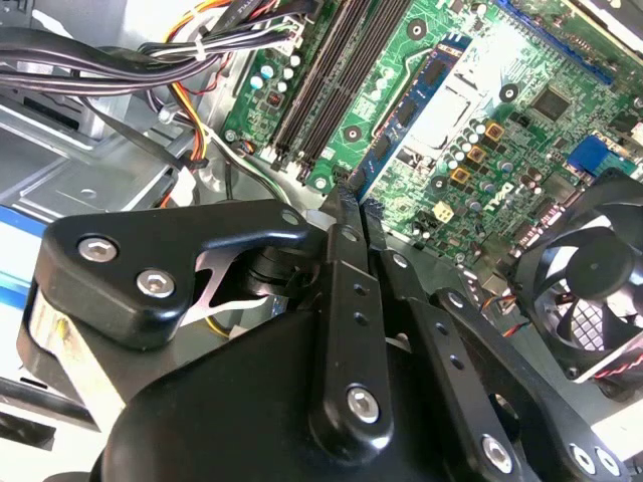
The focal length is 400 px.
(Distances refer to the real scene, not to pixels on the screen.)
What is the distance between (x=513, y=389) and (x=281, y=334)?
59 millimetres

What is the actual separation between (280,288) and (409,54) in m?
0.198

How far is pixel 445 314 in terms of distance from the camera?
0.332ft

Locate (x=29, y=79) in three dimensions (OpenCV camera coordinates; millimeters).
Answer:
(-123, -68, 168)

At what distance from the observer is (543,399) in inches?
3.56

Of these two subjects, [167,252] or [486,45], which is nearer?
[167,252]

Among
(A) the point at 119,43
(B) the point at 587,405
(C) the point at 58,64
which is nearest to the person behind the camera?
(C) the point at 58,64

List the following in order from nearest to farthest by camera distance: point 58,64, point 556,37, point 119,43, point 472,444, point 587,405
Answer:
point 472,444 < point 58,64 < point 587,405 < point 556,37 < point 119,43

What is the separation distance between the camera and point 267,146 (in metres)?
0.273

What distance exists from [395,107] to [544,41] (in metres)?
0.097

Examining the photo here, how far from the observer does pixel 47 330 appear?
0.076 m

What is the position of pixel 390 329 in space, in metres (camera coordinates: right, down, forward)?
(0.018, 0.024, 0.104)

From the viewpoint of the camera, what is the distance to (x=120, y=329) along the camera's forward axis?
0.069m

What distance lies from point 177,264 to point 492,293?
0.284 metres

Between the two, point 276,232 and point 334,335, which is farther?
point 276,232

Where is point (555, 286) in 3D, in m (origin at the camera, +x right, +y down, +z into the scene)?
(0.142, 0.029, 0.239)

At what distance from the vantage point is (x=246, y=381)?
0.066 meters

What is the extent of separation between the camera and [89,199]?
16.7cm

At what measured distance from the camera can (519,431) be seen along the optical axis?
8.9 centimetres

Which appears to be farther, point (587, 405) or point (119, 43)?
point (119, 43)

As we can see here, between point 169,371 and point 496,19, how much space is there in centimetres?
26.4

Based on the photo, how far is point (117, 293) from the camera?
0.067 metres

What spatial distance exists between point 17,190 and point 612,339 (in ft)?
0.889
